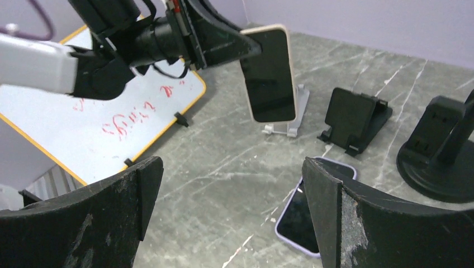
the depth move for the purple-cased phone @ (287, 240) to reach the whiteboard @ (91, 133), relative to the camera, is farther
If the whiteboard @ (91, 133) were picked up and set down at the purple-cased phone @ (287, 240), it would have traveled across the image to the right.
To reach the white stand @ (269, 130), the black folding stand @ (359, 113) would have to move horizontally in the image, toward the left.
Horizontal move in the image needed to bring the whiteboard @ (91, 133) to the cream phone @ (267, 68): right.
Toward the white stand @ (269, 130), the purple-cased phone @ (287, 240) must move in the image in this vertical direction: up.
